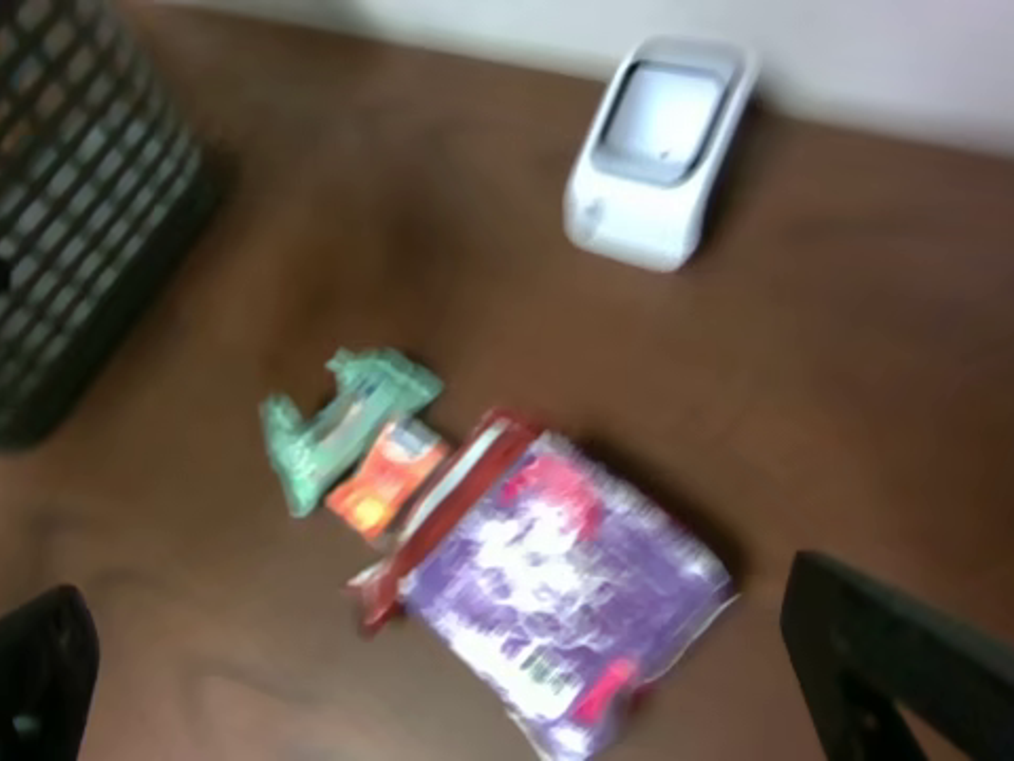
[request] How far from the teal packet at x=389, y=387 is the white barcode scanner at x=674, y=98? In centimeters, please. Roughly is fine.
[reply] 27 cm
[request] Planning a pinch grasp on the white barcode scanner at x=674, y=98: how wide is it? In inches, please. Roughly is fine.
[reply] 3 in
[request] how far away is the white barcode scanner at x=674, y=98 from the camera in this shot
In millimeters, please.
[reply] 444 mm
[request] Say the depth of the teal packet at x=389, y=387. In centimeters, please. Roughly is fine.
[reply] 47 cm
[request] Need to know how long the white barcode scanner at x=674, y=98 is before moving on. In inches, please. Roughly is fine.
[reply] 6 in
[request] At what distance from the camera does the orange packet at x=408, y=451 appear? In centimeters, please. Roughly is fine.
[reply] 45 cm
